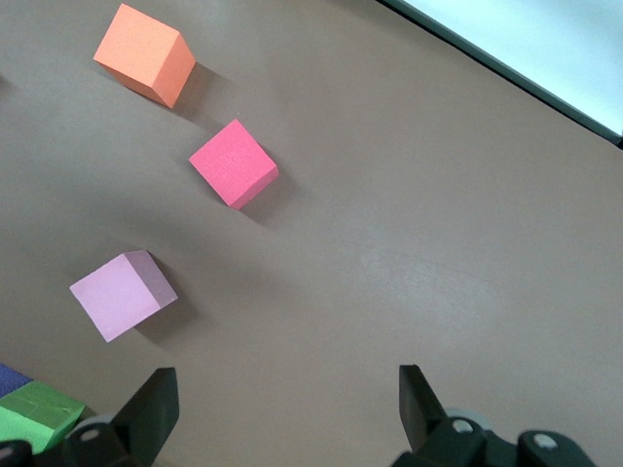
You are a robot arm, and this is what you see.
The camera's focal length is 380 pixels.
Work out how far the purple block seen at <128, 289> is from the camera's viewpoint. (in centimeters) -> 34.9
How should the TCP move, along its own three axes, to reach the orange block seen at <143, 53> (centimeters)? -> 14.6 to the left, 20.7 up, 21.1 forward
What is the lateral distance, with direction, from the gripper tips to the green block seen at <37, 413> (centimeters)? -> 25.8 to the left
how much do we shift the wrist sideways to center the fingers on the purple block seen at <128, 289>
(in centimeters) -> 16.0 to the left
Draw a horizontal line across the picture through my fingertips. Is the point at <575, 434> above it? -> no
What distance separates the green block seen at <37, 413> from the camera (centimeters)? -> 36.6
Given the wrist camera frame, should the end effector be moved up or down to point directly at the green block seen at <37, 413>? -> down
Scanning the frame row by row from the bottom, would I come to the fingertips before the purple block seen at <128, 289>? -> yes
